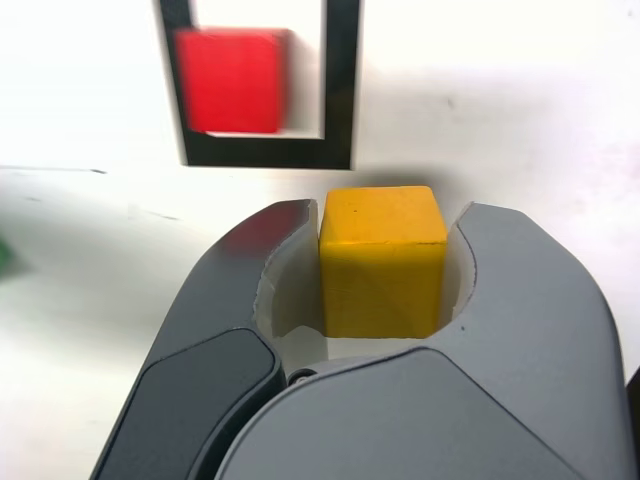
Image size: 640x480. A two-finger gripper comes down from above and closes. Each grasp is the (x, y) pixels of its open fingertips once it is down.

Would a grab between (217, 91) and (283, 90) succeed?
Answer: No

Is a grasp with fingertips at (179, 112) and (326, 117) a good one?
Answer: Yes

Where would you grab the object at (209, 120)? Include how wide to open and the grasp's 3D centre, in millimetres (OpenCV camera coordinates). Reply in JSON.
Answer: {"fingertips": [[180, 72], [319, 81]], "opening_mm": 67, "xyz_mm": [-32, -79, 187]}

